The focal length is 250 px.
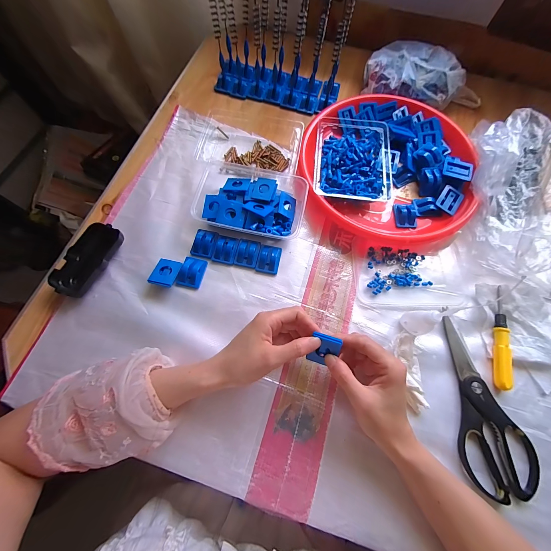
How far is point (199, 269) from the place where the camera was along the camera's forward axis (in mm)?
371

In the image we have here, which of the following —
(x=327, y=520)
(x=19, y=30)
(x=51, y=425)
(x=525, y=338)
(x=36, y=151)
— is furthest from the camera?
(x=36, y=151)

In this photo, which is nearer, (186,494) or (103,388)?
(103,388)

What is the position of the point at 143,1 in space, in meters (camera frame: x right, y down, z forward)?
(-0.304, -0.632, 0.582)

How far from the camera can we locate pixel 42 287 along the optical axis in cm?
36.4

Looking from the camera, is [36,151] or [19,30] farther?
[36,151]

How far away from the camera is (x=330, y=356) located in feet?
0.952

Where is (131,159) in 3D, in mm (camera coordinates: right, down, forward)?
(-255, -206, 447)

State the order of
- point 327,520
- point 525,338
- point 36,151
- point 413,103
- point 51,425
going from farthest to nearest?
point 36,151
point 413,103
point 525,338
point 327,520
point 51,425

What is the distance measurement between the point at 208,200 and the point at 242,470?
368mm

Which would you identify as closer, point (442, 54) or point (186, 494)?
point (186, 494)

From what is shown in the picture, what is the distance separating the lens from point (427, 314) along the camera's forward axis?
315 mm

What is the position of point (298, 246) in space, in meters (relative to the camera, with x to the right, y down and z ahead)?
(0.037, -0.046, 0.402)

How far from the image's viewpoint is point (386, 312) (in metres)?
0.370

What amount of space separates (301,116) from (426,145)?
0.768 ft

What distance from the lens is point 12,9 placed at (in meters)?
0.692

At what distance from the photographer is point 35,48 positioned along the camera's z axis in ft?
2.512

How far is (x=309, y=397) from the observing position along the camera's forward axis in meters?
0.325

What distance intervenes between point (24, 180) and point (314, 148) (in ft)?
3.510

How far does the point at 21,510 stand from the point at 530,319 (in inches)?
25.19

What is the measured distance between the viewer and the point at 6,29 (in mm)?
752

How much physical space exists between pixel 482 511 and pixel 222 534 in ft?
1.087

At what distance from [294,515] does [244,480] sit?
0.222 feet
